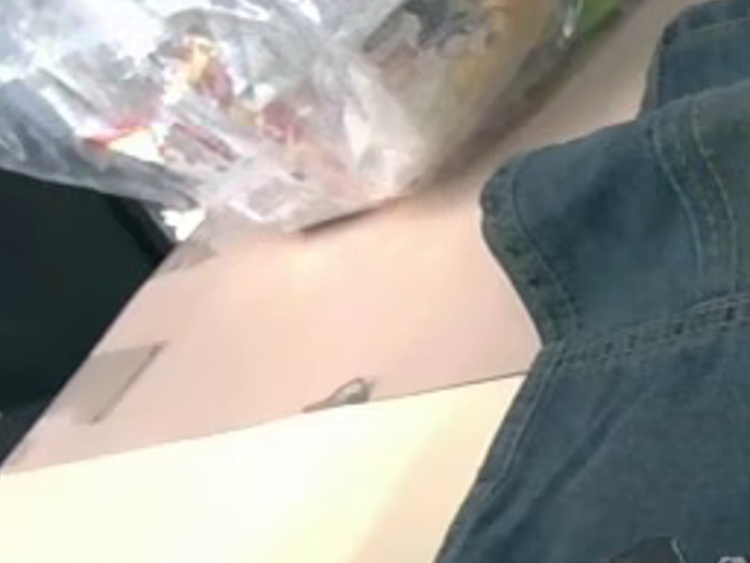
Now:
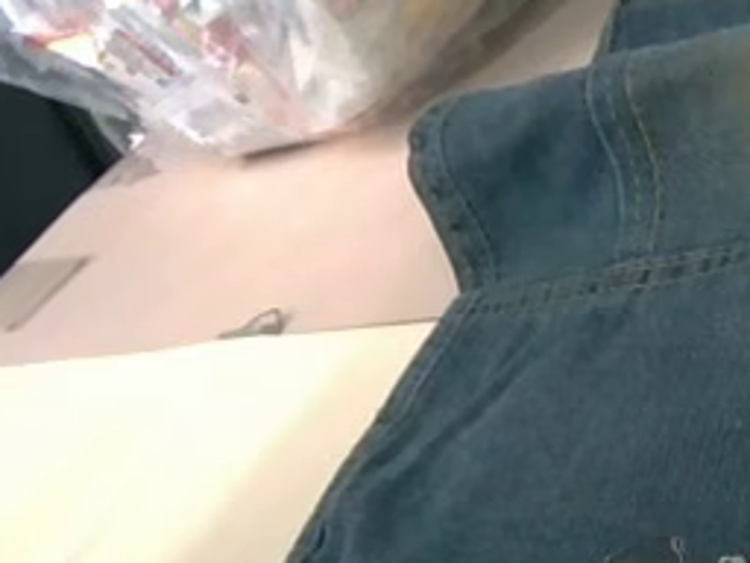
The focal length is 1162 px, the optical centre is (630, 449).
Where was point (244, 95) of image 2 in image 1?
[301, 172]
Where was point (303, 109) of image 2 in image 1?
[360, 179]
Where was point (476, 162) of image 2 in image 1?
[549, 218]
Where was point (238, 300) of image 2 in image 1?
[319, 372]
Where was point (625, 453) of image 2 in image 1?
[738, 490]
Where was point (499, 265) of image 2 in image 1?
[580, 315]
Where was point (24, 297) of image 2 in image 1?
[104, 388]
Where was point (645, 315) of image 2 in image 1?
[737, 352]
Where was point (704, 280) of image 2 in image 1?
out of view
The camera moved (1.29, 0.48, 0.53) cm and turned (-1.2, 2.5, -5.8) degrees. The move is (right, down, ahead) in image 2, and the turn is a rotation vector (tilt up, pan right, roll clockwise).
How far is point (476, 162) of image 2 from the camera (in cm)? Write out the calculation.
In image 1: (549, 218)
Lens distortion: small
Without the rotation = (549, 218) rotated by (1.2, -2.5, 5.8) degrees = (523, 182)
Parallax in x = 523 - 476 = 47 px
Pixels from centre = 523 - 630 = -107 px
Depth = (focal length * move right - pixels from centre * move ahead) / parallax = (1162 * 1.29 - (-107) * 0.53) / 47 = (1498.98 - (-56.71)) / 47 = 1555.69 / 47 = 33.1 cm
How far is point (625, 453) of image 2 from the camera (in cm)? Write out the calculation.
In image 1: (738, 490)
Lens distortion: small
Without the rotation = (738, 490) rotated by (1.2, -2.5, 5.8) degrees = (684, 474)
Parallax in x = 684 - 625 = 59 px
Pixels from centre = 684 - 630 = 54 px
Depth = (focal length * move right - pixels from centre * move ahead) / parallax = (1162 * 1.29 - 54 * 0.53) / 59 = (1498.98 - 28.62) / 59 = 1470.36 / 59 = 24.9 cm
